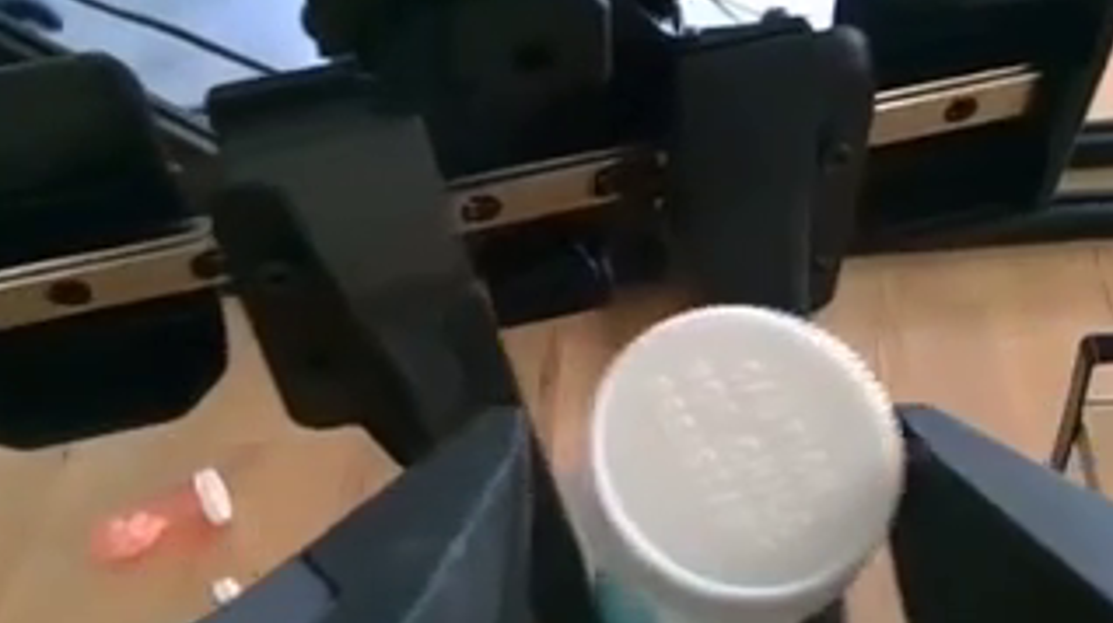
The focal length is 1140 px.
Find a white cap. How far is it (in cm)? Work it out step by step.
Pixel: (747, 467)
Endpoints: (593, 456), (901, 456)
Apparent size = 901 - 593 = 308 px
Physical size ≈ 2.7 cm
Depth = focal length × physical size / apparent size = 1140 × 2.7 / 308 = 10.0 cm
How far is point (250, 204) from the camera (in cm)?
14.4
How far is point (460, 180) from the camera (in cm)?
16.9
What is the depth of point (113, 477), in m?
0.58
